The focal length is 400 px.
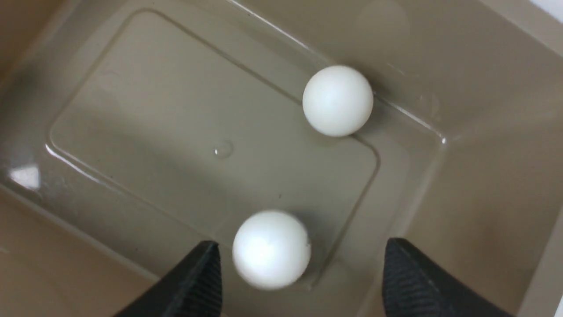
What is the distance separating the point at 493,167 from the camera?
21.6 centimetres

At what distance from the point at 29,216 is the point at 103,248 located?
4.0 cm

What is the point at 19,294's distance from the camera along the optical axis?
15.0 centimetres

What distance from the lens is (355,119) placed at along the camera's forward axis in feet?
0.73

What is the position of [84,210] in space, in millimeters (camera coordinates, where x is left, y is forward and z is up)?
(112, 217, -24)

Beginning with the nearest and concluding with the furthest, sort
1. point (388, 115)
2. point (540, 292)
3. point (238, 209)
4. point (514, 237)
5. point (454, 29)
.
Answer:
point (540, 292) → point (514, 237) → point (454, 29) → point (238, 209) → point (388, 115)

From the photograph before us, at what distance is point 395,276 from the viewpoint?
0.349ft

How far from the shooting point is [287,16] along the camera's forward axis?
0.25 meters

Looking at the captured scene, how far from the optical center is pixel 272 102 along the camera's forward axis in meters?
0.24

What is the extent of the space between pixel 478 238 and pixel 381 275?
0.213 ft

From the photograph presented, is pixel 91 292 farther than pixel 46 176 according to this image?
No

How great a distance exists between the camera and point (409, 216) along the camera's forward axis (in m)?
0.25

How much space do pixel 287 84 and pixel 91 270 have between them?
0.488 feet

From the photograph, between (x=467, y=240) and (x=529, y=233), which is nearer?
(x=529, y=233)

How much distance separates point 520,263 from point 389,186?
9.3cm

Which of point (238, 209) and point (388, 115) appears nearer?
point (238, 209)

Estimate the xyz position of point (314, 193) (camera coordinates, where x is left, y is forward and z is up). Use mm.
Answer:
(-15, 242, -17)

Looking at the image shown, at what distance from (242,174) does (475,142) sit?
142 mm

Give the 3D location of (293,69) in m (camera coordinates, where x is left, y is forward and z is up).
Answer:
(-0.002, 0.250, 0.060)

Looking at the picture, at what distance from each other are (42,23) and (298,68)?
0.15 metres

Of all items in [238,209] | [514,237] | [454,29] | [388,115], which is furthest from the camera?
[388,115]

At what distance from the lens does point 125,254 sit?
218mm

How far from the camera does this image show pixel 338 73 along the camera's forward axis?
0.22 m
